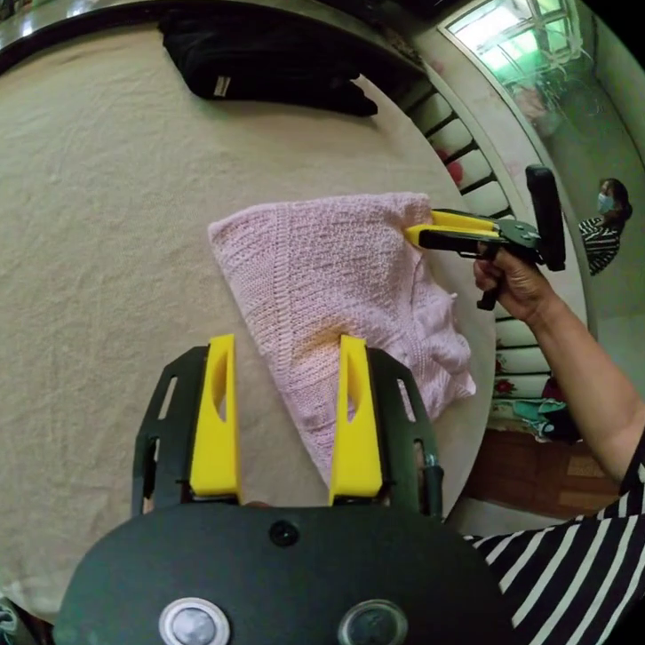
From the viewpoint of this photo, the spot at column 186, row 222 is 18 cm away.
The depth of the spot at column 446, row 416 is 34 cm.
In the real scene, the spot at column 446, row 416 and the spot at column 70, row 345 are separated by 45 cm, point to point.
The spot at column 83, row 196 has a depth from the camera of 13 cm.
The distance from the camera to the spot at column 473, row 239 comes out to 25 cm.
